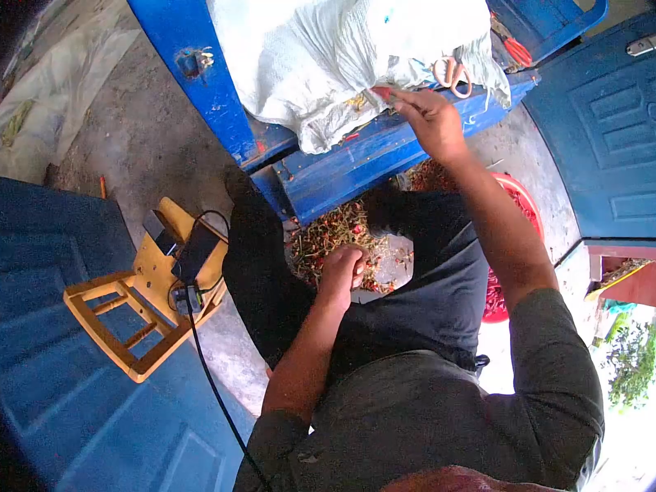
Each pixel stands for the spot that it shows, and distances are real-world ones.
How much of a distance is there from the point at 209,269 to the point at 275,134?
16.17 inches

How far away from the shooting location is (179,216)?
1.968 feet

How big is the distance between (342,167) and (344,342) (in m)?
0.321

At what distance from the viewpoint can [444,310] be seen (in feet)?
1.471

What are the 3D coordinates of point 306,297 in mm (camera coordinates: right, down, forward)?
(-45, 107, 514)

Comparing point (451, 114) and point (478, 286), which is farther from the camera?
point (478, 286)

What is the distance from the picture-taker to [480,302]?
0.464m

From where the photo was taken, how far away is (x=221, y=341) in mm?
895

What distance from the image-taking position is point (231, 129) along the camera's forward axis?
240 millimetres

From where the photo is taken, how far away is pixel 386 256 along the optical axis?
97.6cm

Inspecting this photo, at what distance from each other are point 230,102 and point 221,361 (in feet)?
3.353

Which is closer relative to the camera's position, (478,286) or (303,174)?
(303,174)

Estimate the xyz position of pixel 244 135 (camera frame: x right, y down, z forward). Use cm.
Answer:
(-10.1, -13.0, 26.8)

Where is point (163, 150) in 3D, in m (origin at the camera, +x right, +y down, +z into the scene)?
(-0.691, -0.389, 0.823)

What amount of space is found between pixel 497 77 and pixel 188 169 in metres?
1.053

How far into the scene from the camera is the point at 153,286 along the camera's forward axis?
57.7cm

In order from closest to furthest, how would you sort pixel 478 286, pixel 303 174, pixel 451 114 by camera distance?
pixel 451 114
pixel 303 174
pixel 478 286

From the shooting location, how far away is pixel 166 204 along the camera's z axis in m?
0.591

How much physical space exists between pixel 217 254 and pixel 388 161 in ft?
1.603

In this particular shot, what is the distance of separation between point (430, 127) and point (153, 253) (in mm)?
722

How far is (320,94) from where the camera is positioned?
0.318m

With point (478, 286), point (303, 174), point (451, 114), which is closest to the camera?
point (451, 114)
